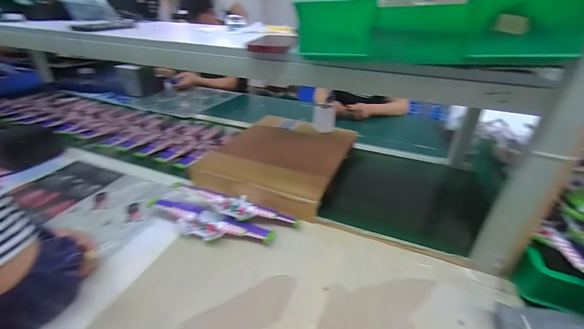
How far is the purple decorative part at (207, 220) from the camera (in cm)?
59.6
